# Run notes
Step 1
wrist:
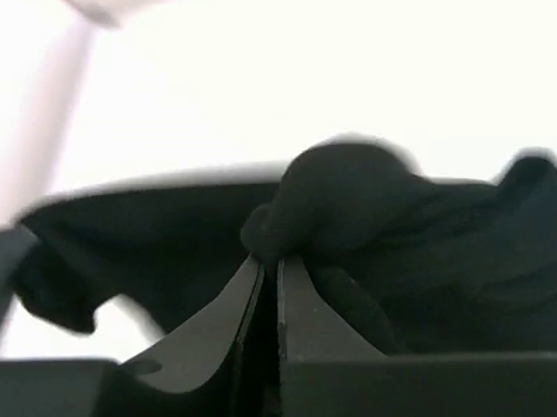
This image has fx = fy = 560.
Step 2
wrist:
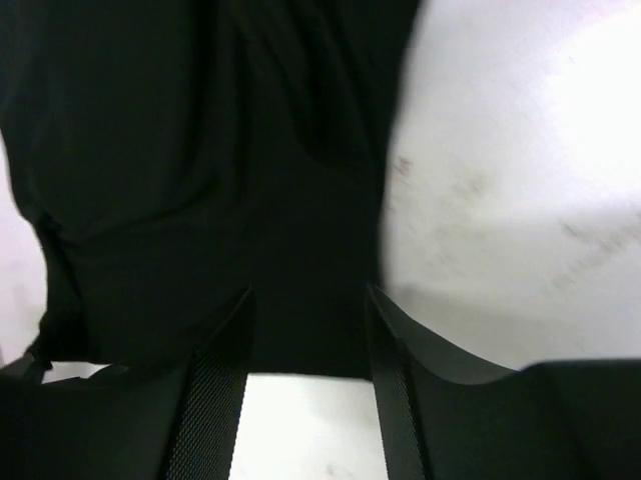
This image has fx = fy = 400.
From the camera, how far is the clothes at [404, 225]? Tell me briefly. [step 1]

The clothes at [404, 225] sits about 6.6 inches away.

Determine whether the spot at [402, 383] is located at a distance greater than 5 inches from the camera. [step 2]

No

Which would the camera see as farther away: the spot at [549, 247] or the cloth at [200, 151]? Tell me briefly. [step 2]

The cloth at [200, 151] is the farther one.

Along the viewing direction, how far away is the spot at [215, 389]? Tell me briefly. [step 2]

That's 3.8 inches.

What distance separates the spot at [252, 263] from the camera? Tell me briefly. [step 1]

5.3 inches.

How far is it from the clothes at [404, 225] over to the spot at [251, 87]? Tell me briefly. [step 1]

The distance is about 18.3 inches.

